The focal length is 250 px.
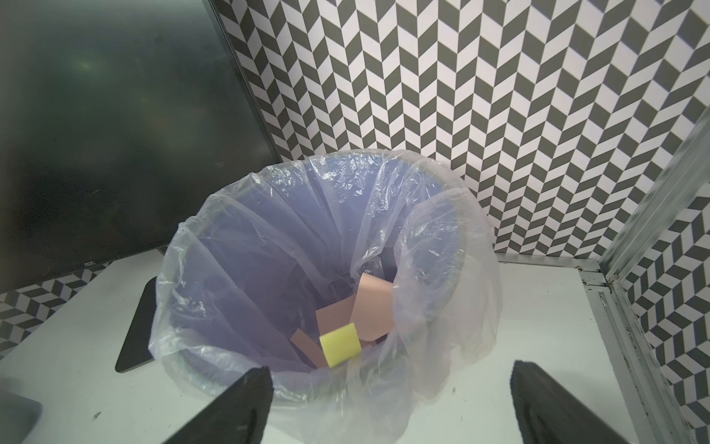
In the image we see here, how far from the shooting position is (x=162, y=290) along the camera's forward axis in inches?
7.02

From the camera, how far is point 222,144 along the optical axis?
0.295 m

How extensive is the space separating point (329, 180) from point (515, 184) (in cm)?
31.8

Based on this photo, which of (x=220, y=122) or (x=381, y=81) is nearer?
(x=220, y=122)

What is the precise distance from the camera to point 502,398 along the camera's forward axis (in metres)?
0.342

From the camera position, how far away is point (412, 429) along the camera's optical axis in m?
0.332

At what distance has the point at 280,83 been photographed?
398 millimetres

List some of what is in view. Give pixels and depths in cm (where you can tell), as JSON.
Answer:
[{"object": "lilac bin", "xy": [268, 231], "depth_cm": 28.2}, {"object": "yellow note", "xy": [340, 343]}]

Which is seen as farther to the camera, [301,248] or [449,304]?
[301,248]

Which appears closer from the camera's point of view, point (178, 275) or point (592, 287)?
point (178, 275)

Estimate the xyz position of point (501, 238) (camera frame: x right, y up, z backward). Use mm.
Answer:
(267, -15, -503)

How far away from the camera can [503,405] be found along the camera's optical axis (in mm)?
337

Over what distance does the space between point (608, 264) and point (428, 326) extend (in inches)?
20.45

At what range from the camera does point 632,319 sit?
15.79 inches

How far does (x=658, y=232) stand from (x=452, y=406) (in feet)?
1.311

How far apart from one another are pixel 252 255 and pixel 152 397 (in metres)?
0.340

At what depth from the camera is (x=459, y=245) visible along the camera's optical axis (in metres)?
0.172

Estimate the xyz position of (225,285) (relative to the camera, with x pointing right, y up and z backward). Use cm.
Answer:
(-12.6, -4.5, -21.7)
